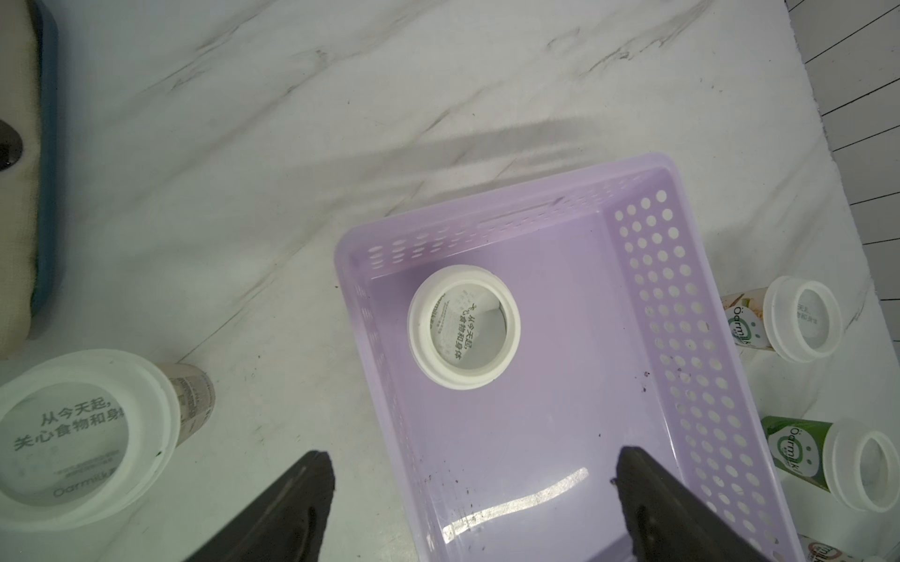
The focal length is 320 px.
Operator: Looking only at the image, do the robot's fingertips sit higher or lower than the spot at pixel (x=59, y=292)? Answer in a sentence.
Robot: The robot's fingertips are lower in the image.
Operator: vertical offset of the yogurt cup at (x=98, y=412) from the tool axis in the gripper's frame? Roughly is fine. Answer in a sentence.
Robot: The up/down offset of the yogurt cup at (x=98, y=412) from the tool axis, in gripper coordinates, is 30 millimeters down.
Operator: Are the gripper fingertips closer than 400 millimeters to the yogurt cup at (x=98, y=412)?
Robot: yes
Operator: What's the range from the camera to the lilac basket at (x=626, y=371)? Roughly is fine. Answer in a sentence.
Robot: The depth is 302 millimeters.
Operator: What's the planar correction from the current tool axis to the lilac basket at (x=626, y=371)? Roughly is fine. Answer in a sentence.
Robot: It's 155 millimeters to the right and 120 millimeters down.
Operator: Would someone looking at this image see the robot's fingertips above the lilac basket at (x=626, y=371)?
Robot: No.
